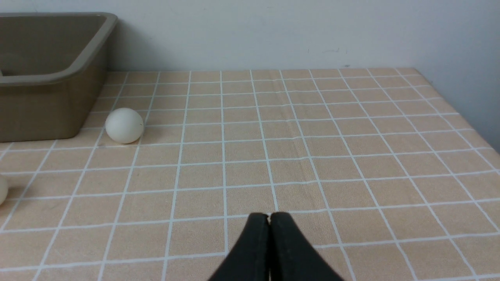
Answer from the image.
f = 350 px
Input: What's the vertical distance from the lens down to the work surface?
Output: The camera is at 247 mm.
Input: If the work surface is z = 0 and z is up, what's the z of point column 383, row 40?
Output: It's 45 mm up.
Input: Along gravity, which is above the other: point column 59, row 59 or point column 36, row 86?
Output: Point column 36, row 86 is higher.
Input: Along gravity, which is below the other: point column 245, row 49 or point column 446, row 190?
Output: Point column 446, row 190 is lower.
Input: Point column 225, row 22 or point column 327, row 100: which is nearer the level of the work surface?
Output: Point column 327, row 100 is lower.
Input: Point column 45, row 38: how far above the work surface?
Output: Its height is 62 mm.
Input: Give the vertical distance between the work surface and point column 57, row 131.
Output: It's 15 mm up.
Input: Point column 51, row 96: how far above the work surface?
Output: It's 67 mm up.
